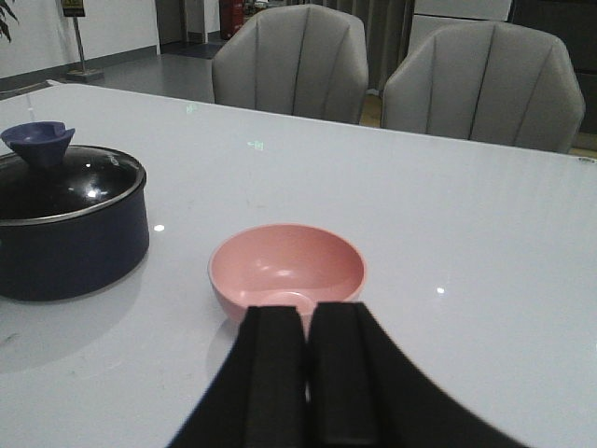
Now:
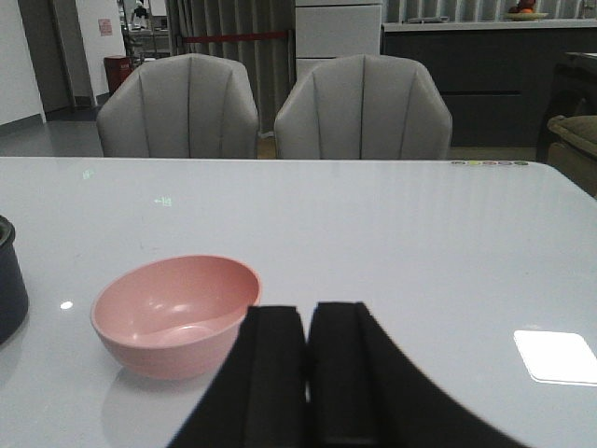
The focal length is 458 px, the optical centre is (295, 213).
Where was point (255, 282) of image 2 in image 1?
[359, 261]
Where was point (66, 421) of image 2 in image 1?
[177, 358]
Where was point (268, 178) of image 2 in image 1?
[373, 149]
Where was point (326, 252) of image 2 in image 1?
[428, 239]
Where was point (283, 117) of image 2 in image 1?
[394, 82]
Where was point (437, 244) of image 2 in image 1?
[551, 251]
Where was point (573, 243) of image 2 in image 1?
out of view
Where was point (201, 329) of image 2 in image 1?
[300, 297]
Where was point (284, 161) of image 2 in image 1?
[387, 131]
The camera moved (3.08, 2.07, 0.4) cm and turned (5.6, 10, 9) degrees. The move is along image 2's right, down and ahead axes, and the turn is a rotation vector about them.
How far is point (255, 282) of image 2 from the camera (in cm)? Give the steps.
In image 1: (359, 261)
Lens distortion: small
Without the rotation = (359, 261) rotated by (-5.6, -10, -9) degrees = (290, 302)
Parallax in x = 290 - 255 = 35 px
Pixels from centre = 290 - 295 = -5 px
Depth = (focal length * move right - pixels from centre * move ahead) / parallax = (458 * 3.08 - (-5) * 0.4) / 35 = (1410.64 - (-2)) / 35 = 1412.64 / 35 = 40.4 cm
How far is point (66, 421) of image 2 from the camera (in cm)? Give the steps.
In image 1: (177, 358)
Lens distortion: small
Without the rotation = (177, 358) rotated by (-5.6, -10, -9) degrees = (111, 445)
Parallax in x = 111 - 66 = 45 px
Pixels from centre = 111 - 295 = -184 px
Depth = (focal length * move right - pixels from centre * move ahead) / parallax = (458 * 3.08 - (-184) * 0.4) / 45 = (1410.64 - (-73.6)) / 45 = 1484.24 / 45 = 33.0 cm
